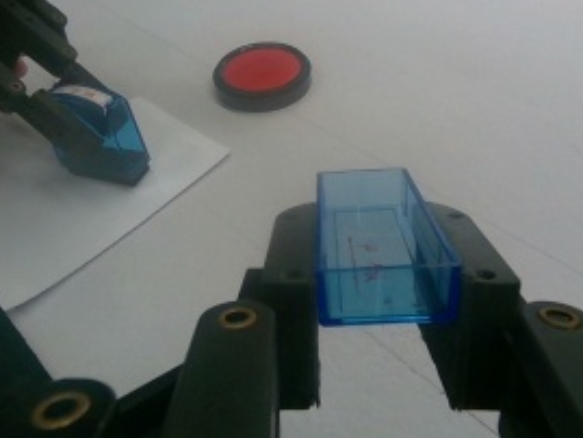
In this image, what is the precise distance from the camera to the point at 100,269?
24.5 cm

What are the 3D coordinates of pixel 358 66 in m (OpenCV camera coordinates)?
(0.050, -0.113, 0.345)

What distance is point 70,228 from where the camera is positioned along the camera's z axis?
0.872 ft

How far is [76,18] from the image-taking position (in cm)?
42.8

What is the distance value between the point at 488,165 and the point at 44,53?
10.27 inches

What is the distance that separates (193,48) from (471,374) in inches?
14.17

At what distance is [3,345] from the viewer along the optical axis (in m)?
0.237

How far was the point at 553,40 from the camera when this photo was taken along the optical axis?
34.8cm

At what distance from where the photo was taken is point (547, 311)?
7.0 cm

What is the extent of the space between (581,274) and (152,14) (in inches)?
15.45

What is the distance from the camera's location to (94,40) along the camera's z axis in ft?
1.312

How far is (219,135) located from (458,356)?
253mm

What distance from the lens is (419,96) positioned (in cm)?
31.6

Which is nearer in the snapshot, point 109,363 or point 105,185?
point 109,363

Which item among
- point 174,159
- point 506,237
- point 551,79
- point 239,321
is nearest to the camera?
point 239,321

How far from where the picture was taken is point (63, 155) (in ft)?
0.920

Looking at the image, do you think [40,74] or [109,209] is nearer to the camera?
[109,209]

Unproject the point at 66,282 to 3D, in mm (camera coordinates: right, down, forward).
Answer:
(-112, 32, 242)

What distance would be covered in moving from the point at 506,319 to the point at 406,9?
1.249 feet

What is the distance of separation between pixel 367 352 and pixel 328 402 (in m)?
0.027

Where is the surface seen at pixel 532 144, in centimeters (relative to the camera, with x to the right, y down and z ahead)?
(14.7, -4.6, 27.6)

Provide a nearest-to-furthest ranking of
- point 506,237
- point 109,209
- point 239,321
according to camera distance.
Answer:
point 239,321 → point 506,237 → point 109,209

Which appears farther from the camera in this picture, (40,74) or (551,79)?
(40,74)
